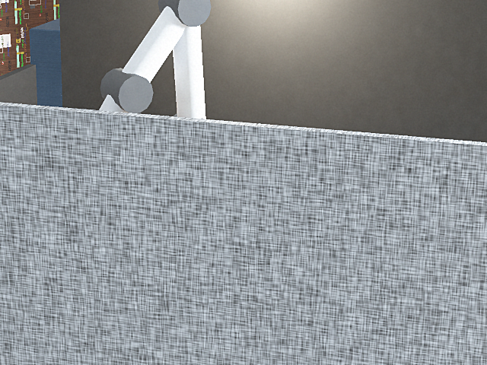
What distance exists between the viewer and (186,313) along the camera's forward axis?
197.7 cm

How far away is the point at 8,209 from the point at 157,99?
1.045 meters

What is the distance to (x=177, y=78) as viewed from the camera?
233.7cm

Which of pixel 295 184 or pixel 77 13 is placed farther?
pixel 77 13

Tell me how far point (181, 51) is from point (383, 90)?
0.707 meters

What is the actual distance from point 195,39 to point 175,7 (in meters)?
0.082

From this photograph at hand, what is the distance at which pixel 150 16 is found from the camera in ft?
9.669

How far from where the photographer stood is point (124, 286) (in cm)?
199.4

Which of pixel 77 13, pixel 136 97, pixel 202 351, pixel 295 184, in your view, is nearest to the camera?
pixel 295 184

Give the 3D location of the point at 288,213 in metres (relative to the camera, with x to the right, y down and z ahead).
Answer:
(0.072, 0.050, 1.874)

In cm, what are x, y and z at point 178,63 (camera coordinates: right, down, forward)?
(-13.1, -24.0, 232.3)

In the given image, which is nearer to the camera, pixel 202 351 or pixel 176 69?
pixel 202 351

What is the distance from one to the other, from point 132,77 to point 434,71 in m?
0.884

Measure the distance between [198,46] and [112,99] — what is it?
210mm

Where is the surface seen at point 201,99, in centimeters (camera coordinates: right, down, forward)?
(-8.6, -17.0, 235.3)

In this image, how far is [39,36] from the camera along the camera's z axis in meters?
3.778

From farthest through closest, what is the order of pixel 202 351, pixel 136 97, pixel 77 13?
pixel 77 13 → pixel 136 97 → pixel 202 351

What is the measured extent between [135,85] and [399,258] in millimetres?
676

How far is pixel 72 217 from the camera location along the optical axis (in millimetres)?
1983

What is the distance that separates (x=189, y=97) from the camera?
7.677ft

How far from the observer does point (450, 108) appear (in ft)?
9.206

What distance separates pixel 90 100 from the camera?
3.060 meters
